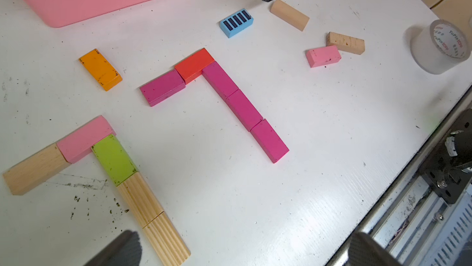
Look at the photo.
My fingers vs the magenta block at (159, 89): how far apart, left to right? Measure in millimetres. Left 128 millimetres.
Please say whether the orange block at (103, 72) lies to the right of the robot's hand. No.
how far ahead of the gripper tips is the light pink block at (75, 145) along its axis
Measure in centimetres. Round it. 17 centimetres.
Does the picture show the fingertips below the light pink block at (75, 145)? Yes.
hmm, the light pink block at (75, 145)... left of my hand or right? Left.
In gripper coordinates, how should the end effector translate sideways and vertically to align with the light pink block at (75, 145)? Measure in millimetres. Left 217 millimetres, down 64 millimetres.
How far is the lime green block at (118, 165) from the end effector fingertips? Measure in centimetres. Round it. 24 centimetres.
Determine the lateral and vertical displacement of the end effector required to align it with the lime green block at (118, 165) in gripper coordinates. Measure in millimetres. Left 163 millimetres, down 86 millimetres.
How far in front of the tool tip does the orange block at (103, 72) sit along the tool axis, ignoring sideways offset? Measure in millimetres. 245 millimetres.
